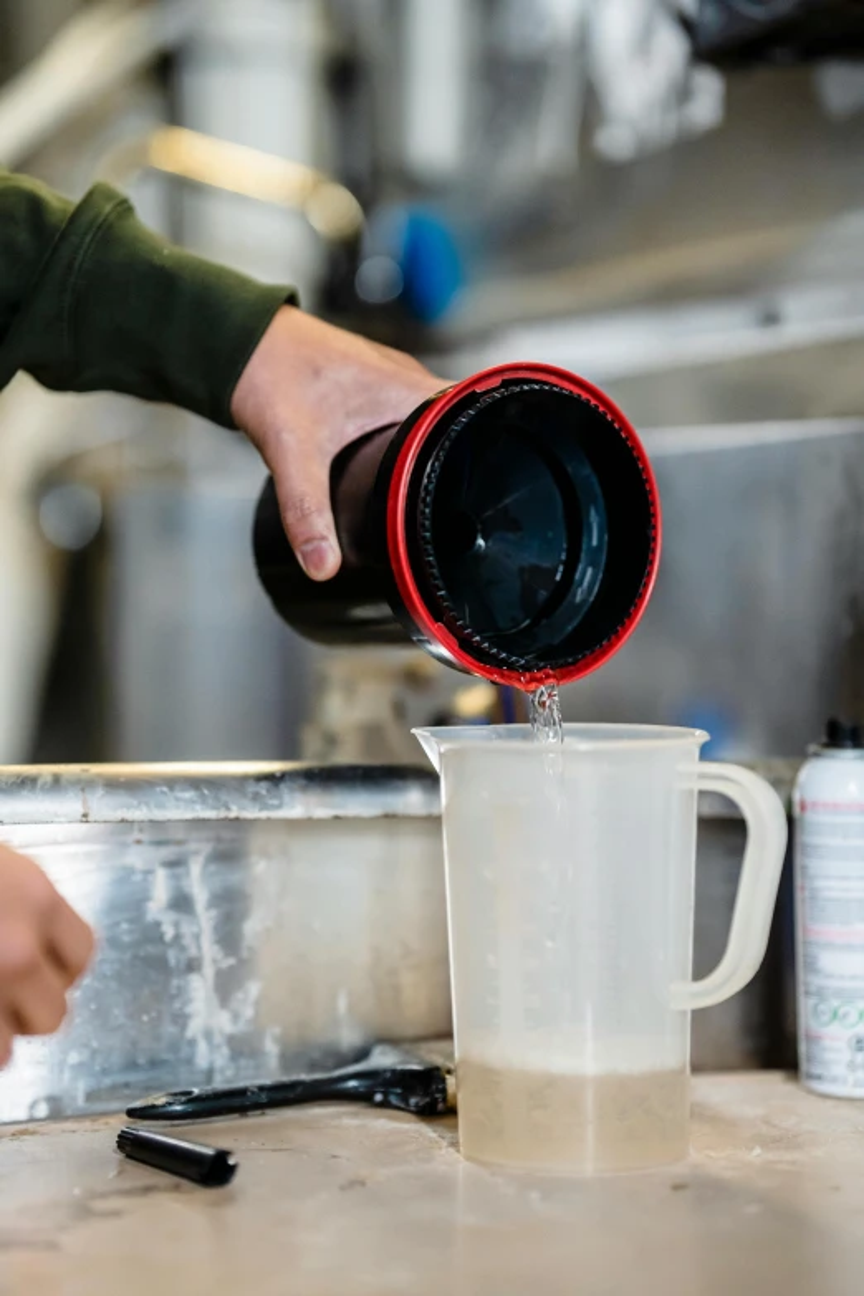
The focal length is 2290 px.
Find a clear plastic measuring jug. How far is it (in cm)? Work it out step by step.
Location: (585, 937)
Endpoints: (568, 1172), (601, 725)
Size in pixels = √((601 - 568)² + (1172 - 725)²) = 448 px
Actual size ≈ 17.0 cm
Distance from the camera = focal length · actual size / size in pixels = 2290 · 17.0 / 448 = 86.9 cm
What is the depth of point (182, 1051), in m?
0.984
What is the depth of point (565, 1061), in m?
0.861
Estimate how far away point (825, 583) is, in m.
1.273
